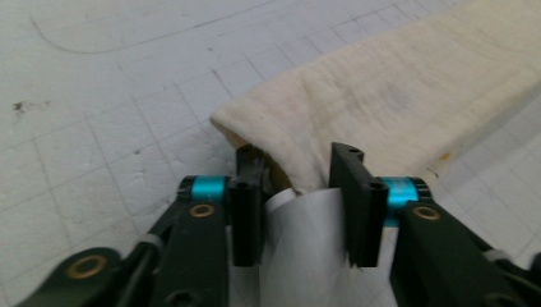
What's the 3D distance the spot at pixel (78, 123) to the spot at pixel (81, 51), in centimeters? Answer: ~4.2 cm
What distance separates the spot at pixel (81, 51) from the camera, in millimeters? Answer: ~133 mm
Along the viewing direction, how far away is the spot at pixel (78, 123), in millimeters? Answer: ~116 mm
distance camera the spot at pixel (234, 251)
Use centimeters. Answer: ~7.6 cm
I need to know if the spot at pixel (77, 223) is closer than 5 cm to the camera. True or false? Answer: False
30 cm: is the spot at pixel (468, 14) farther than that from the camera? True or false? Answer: False
